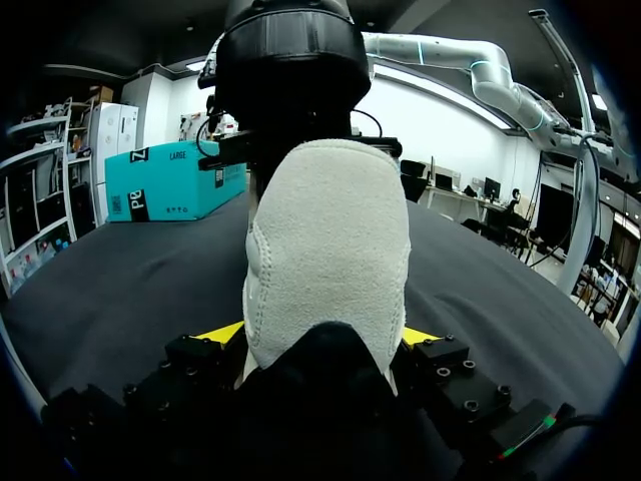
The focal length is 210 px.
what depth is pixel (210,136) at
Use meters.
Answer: Approximately 2.279 meters
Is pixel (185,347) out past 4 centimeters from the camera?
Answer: Yes
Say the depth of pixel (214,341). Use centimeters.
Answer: Approximately 7.1 centimeters
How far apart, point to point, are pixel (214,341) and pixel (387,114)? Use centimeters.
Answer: Approximately 363.6 centimeters
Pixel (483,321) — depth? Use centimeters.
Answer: Approximately 15.1 centimeters
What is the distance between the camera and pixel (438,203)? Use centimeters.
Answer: Approximately 326.6 centimeters
